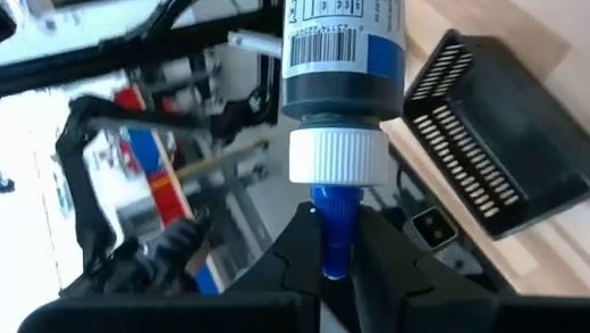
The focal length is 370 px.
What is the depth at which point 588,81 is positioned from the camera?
0.846 ft

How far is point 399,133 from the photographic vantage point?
471 mm

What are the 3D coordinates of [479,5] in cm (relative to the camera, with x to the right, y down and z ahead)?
(15.9, -13.9, 31.0)

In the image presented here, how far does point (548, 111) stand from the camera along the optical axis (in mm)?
280

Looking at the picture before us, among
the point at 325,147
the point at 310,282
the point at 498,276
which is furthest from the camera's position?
the point at 498,276

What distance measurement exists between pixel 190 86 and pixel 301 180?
163.19 inches

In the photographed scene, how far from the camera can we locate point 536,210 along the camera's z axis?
11.45 inches

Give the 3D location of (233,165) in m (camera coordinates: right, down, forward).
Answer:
(-0.605, -0.013, 3.657)

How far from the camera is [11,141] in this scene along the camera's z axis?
3425mm

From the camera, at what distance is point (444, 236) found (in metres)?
0.423

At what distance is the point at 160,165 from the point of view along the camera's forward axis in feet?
10.754

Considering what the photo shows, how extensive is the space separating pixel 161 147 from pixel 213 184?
0.653 m

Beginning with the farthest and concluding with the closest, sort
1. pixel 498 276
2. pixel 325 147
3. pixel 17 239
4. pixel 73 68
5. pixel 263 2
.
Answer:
pixel 17 239 > pixel 263 2 > pixel 73 68 > pixel 498 276 > pixel 325 147

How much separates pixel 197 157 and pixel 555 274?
11.162 feet

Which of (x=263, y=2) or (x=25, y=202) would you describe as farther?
(x=25, y=202)

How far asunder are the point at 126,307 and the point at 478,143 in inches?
14.92

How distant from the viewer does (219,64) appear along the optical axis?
12.620 feet

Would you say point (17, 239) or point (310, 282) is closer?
point (310, 282)

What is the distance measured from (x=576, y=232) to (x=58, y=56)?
2.082ft

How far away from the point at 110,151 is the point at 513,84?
4.045 meters

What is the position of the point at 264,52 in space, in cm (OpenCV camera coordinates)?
(-4.9, -18.8, 60.8)

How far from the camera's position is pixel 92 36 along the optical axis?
3.633 meters

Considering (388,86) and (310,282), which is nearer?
(310,282)
